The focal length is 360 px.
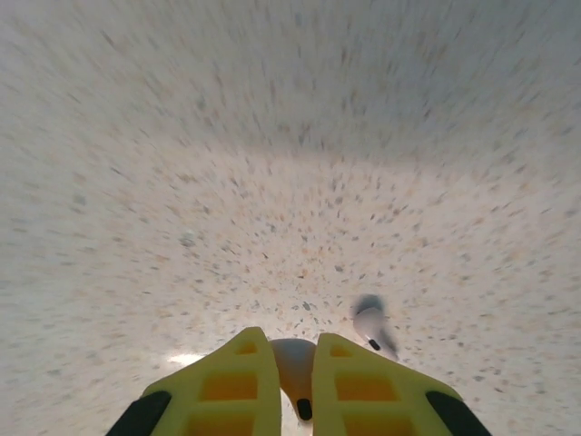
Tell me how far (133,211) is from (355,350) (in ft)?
0.503

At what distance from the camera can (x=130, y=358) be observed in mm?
202

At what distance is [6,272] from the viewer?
203mm

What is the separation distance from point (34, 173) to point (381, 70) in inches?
7.57

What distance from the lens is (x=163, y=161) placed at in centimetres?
18.6

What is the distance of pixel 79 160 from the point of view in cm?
19.1

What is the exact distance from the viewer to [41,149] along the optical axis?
0.192 metres

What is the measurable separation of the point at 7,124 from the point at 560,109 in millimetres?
283

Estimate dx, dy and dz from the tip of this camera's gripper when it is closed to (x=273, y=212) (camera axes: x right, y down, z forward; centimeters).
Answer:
(-1.1, -4.0, 9.1)

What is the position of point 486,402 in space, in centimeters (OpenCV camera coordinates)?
(10.3, 9.6, 18.5)

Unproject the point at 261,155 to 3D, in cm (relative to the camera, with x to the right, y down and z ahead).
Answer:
(-1.5, -3.4, 18.1)

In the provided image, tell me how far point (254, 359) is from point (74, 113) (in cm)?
17.8

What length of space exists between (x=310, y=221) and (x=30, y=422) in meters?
0.209

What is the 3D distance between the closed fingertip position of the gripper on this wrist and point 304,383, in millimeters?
11

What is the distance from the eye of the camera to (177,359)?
19.9cm

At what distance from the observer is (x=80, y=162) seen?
0.626 ft

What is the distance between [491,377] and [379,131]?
0.140 meters

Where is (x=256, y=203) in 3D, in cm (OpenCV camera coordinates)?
(-1.8, -0.9, 18.4)

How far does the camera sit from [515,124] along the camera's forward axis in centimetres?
16.8

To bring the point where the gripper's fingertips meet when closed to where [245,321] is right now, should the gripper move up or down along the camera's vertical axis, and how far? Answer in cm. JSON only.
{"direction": "down", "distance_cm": 1.9}

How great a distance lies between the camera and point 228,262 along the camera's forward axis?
190 mm

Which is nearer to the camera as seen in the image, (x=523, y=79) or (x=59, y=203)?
(x=523, y=79)

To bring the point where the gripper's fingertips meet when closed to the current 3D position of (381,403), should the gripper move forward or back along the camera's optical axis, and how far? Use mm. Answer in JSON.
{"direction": "back", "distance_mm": 34}

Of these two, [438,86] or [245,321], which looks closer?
[438,86]
